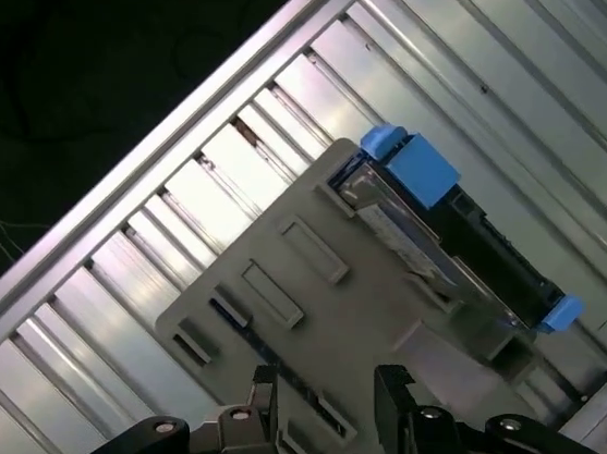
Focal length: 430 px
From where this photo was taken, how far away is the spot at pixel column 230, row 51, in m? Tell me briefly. Roughly 1.143 metres.
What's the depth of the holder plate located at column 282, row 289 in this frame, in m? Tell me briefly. Somewhere near 0.327 metres.
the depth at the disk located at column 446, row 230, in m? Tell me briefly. 0.183 metres, roughly.
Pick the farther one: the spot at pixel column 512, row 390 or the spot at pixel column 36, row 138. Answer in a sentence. The spot at pixel column 36, row 138 is the more distant one.
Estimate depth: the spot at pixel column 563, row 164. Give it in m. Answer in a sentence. It's 0.342 metres away.
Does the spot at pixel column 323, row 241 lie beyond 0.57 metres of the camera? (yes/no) no
